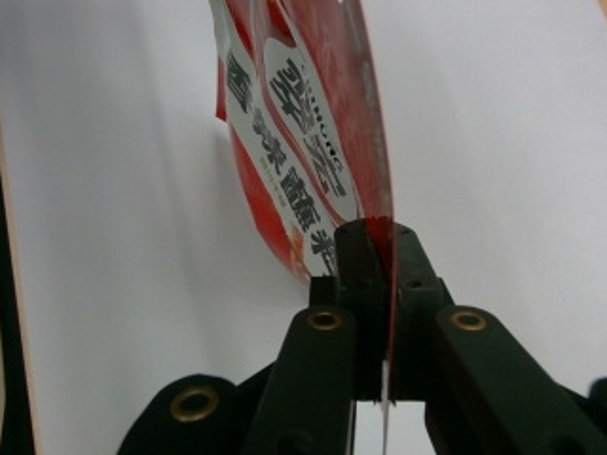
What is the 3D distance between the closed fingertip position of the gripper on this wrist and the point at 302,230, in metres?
0.07

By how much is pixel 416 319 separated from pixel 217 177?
0.746 ft

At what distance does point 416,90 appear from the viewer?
0.32 meters

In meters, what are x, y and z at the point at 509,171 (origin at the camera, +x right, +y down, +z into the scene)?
(0.161, -0.044, 0.309)

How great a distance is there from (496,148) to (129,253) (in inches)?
10.82

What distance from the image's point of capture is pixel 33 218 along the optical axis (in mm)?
264

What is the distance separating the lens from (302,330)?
0.07 m

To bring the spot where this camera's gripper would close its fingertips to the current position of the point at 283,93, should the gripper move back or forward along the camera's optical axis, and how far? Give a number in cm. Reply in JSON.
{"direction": "forward", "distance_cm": 3.2}

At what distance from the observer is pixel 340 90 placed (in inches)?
3.74

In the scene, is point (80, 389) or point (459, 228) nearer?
point (80, 389)

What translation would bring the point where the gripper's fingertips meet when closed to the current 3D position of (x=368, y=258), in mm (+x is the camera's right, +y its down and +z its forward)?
(-3, 0, -21)

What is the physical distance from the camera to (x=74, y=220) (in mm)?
266

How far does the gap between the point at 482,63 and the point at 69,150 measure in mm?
317

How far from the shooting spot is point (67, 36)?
0.30 m

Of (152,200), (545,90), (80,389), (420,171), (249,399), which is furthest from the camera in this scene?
(545,90)

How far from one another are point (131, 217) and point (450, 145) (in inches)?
9.15

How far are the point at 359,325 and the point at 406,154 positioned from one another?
0.803ft

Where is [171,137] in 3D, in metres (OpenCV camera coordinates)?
(-0.089, -0.061, 0.287)

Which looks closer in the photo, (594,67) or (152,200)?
(152,200)

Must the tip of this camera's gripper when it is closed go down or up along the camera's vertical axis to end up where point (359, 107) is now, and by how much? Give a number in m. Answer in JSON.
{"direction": "up", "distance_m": 0.033}

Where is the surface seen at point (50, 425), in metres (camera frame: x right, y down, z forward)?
(-0.139, 0.109, 0.237)

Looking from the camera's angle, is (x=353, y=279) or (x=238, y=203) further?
(x=238, y=203)

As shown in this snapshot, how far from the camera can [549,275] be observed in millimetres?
292

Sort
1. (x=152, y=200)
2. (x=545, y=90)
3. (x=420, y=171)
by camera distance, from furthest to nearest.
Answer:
1. (x=545, y=90)
2. (x=420, y=171)
3. (x=152, y=200)

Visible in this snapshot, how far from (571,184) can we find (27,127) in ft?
1.29

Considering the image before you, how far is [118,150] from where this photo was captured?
11.04 inches

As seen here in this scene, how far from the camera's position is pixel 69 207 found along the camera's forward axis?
268 millimetres
